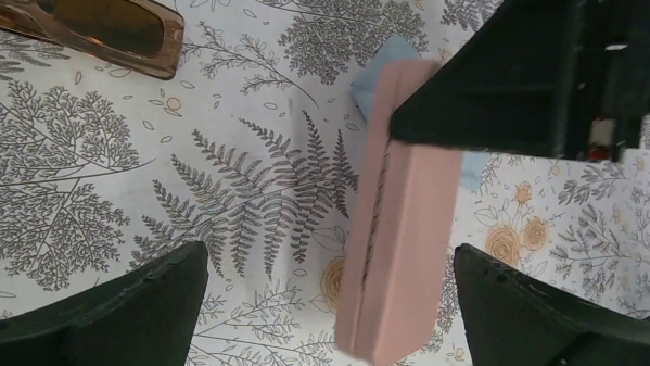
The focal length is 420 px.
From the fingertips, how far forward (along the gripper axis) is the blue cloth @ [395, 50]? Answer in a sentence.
Looking down the gripper's axis, the fingertips are behind the blue cloth @ [395, 50] by 8.1 inches.

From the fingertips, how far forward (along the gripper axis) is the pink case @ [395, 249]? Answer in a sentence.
Looking down the gripper's axis, the fingertips are behind the pink case @ [395, 249] by 1.1 inches.

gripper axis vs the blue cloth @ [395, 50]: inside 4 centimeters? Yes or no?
No.

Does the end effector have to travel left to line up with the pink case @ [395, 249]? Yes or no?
No.

